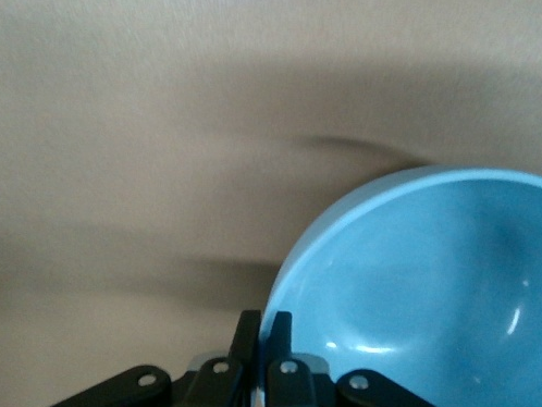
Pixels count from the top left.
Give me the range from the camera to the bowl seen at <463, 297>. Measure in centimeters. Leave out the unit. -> 18.7
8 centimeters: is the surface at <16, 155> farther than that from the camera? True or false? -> true
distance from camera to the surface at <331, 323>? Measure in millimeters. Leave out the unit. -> 193
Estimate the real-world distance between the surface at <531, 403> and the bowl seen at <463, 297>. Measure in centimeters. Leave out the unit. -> 4.7
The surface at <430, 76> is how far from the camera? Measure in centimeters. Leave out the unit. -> 16.7
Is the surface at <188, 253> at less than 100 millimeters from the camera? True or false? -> false
